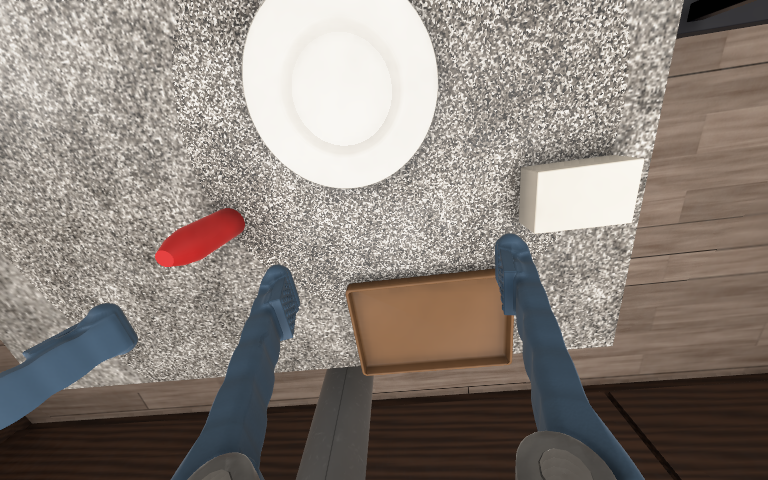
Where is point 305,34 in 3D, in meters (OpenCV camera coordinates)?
(-0.091, -0.238, 0.319)

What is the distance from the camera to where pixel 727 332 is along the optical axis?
133.5 centimetres

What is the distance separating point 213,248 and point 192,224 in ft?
0.122

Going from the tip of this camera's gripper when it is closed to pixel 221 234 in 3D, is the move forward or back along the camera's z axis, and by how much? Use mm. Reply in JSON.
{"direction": "forward", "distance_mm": 187}

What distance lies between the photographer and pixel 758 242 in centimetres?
116.5

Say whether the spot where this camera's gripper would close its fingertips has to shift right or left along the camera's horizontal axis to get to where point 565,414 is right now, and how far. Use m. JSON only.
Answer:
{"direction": "right", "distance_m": 0.039}

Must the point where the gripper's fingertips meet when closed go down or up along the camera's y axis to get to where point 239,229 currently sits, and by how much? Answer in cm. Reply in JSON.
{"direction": "up", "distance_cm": 3.5}

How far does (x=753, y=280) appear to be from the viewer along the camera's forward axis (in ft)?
4.035

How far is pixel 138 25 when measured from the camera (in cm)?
33.1

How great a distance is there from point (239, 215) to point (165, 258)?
127 millimetres

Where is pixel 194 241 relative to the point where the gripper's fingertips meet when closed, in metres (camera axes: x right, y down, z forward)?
(-0.225, -0.018, 0.144)

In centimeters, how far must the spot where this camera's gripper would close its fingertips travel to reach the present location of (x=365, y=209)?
24.0

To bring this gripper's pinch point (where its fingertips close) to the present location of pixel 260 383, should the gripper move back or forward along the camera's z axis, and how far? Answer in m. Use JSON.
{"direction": "back", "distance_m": 0.071}

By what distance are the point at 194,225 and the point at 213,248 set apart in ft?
0.114

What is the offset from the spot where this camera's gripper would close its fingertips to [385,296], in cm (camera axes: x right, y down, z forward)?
(-0.3, 7.3, 27.7)

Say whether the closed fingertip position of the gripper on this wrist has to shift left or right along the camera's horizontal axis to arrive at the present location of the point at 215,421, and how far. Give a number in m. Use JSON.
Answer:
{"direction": "left", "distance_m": 0.055}

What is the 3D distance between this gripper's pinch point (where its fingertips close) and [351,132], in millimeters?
251

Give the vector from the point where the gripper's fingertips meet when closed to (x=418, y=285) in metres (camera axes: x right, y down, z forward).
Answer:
(0.050, 0.053, 0.268)

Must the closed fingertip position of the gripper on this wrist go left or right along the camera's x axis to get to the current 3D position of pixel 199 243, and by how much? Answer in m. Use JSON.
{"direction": "left", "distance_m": 0.222}

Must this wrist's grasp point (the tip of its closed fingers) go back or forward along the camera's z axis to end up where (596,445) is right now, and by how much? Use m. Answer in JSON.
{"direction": "back", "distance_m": 0.115}
